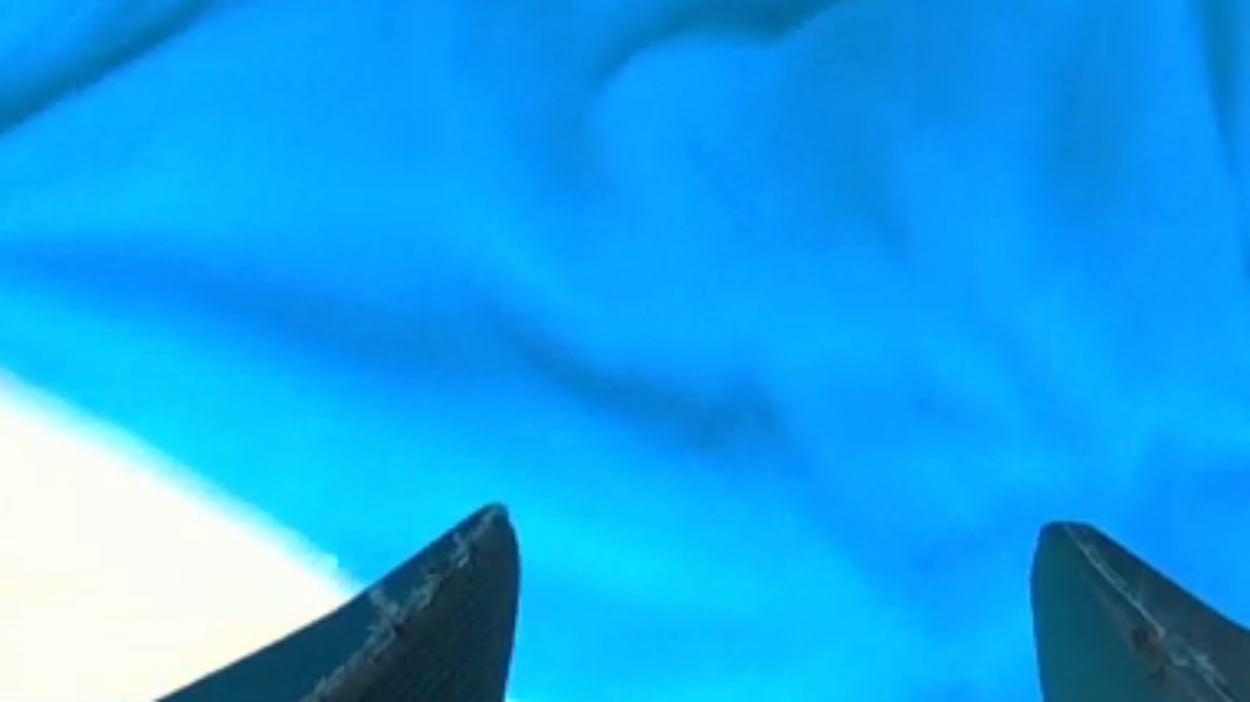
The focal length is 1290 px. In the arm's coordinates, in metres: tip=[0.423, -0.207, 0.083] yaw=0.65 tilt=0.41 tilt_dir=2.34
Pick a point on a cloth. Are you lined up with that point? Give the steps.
Cloth: pixel (805, 96)
Where the gripper would land: (806, 334)
Error right in the image ~ 0.000 m
Error up in the image ~ 0.038 m
Image right, in the arm's axes = (cos(yaw), sin(yaw)) = (cos(0.65), sin(0.65)) = (0.796, 0.605)
Image up, in the arm's axes = (-sin(yaw), cos(yaw)) = (-0.605, 0.796)
Move = error right * image right + error up * image up = 0.000 * (0.796, 0.605) + 0.038 * (-0.605, 0.796) = (-0.023, 0.030) m
Goal = tip + move = (0.423, -0.207) + (-0.023, 0.030) = (0.400, -0.177) m
Length of the move = sqrt((-0.023)**2 + 0.030**2) = 0.038 m
Lined up (within 0.02 m)? 0.038 >= 0.02, so no
